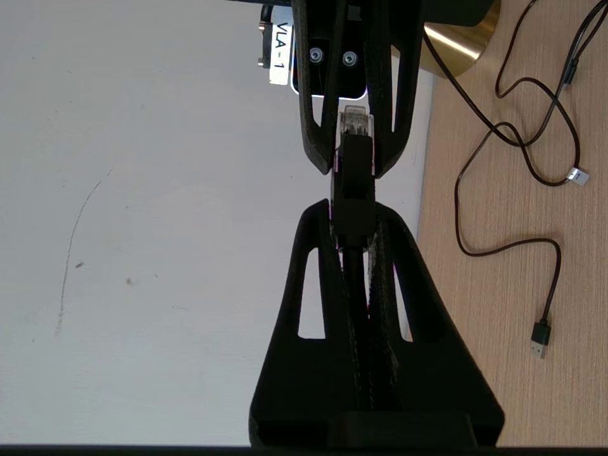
For this image, determine the depth of point column 508, row 262. (in cm) Leave out the unit.
40
Distance of point column 474, row 105 from camera < 100 centimeters? Yes or no?
Yes
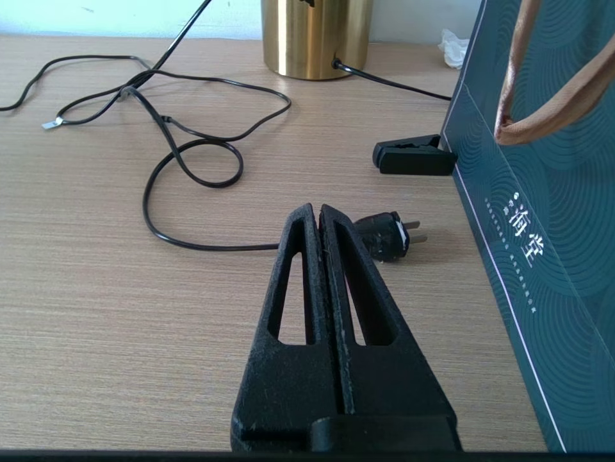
For this image, determine the depth of point column 605, row 196. (in cm) Leave out the unit.
18
Distance of point column 51, row 43 from camera < 20 centimeters? Yes or no?
No
